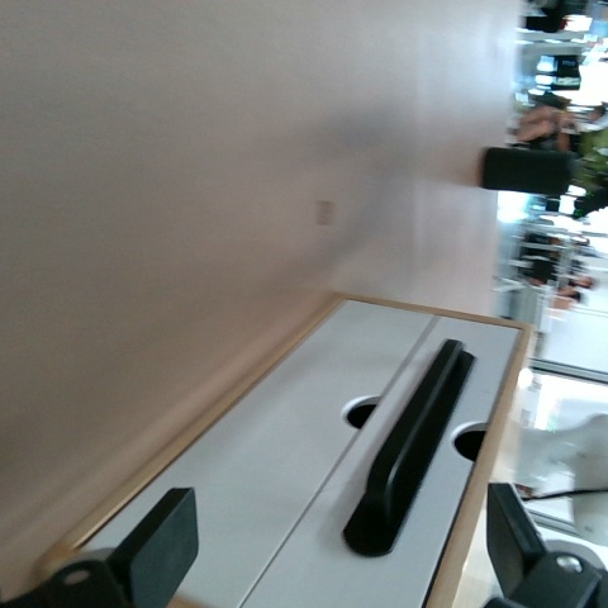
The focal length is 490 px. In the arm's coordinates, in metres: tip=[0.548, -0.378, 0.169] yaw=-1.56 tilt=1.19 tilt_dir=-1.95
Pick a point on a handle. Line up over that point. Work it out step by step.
Handle: at (412, 441)
Spot straight below the gripper: (14, 386)
Offset right in the image ≈ 0.125 m
Offset up in the image ≈ -0.083 m
Image right, in the arm's axes = (cos(yaw), sin(yaw)) = (cos(-1.56), sin(-1.56)) = (0.011, -1.000)
Image up, in the arm's axes = (-sin(yaw), cos(yaw)) = (1.000, 0.011)
Move = offset right × image right + offset up × image up = 0.125 × (0.011, -1.000) + (-0.083) × (1.000, 0.011) = (-0.082, -0.126) m
New position = tip + move = (0.548, -0.378) + (-0.082, -0.126) = (0.466, -0.504) m
Distance to move = √((-0.082)² + (-0.126)²) = 0.150 m
Lined up before the move (within 0.02 m)? 0.150 ≥ 0.02, so no
